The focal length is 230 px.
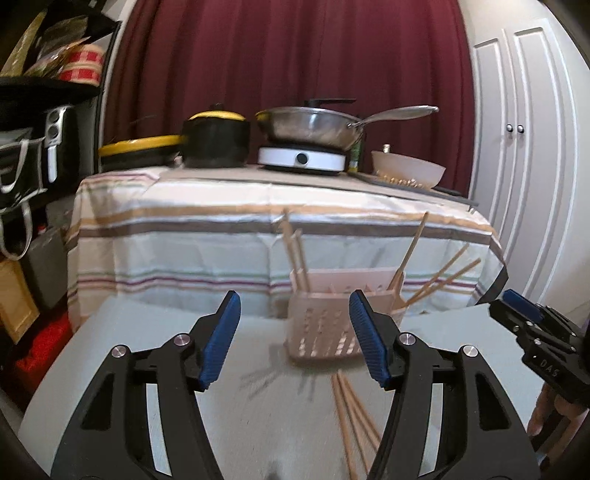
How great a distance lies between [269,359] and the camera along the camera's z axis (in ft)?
1.076

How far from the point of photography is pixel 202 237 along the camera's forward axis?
1.523ft

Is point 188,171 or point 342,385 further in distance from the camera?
point 188,171

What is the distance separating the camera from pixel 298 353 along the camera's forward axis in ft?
1.025

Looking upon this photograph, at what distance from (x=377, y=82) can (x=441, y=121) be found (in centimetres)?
34.8

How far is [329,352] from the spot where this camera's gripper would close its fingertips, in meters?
0.235

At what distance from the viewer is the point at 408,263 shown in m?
0.508

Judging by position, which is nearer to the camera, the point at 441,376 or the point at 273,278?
the point at 441,376

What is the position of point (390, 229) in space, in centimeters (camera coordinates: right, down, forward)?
(20.9, -2.1, 47.3)

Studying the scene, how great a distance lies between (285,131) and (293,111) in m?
0.058

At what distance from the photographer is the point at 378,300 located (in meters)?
0.285

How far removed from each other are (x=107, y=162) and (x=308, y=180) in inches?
23.79

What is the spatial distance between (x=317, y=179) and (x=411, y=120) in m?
0.726

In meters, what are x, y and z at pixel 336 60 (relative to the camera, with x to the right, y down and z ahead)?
(0.180, -0.777, 0.755)

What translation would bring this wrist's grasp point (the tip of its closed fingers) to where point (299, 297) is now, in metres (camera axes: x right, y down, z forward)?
(0.006, 0.036, 0.141)

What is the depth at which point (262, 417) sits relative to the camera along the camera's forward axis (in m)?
0.228

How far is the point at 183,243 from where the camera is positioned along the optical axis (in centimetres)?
46.8

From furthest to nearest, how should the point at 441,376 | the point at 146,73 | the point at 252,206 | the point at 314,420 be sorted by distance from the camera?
the point at 146,73 → the point at 252,206 → the point at 314,420 → the point at 441,376

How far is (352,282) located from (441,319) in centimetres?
29.5

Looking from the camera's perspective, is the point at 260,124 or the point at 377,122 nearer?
the point at 260,124

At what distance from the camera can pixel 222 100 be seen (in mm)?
830

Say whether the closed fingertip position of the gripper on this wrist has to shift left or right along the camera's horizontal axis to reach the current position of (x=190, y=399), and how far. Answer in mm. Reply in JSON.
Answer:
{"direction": "left", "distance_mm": 31}

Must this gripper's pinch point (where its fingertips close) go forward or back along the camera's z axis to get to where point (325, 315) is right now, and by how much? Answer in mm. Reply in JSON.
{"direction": "forward", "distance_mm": 152}

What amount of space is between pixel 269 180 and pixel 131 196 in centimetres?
34.6

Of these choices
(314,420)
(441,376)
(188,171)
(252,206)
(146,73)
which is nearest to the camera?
(441,376)

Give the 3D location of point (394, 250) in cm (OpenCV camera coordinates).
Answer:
(22.7, 2.7, 49.1)

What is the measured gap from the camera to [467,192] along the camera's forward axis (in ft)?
2.776
